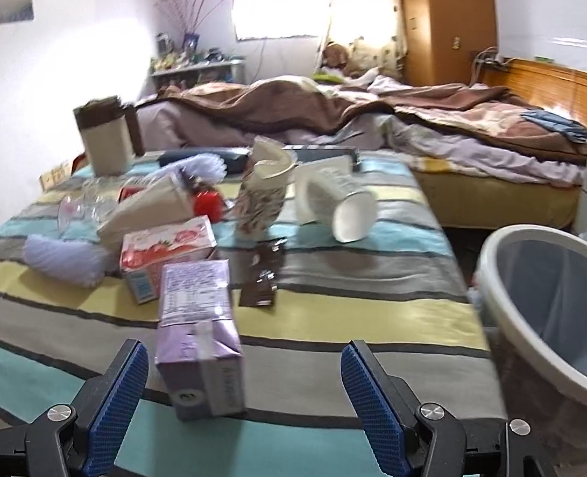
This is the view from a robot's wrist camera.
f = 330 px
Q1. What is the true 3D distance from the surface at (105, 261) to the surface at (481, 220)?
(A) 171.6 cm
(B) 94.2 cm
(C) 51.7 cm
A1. (B) 94.2 cm

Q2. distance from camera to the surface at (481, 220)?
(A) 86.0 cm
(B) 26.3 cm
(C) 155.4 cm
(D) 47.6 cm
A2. (A) 86.0 cm

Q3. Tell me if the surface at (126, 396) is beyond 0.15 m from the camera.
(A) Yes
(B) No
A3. (B) No

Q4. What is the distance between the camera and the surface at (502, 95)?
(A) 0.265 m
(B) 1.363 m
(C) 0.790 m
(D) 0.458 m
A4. (B) 1.363 m

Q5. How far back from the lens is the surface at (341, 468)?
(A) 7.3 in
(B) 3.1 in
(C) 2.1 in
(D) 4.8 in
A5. (D) 4.8 in

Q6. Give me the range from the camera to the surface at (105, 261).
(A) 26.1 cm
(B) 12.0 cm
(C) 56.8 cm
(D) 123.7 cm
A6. (A) 26.1 cm

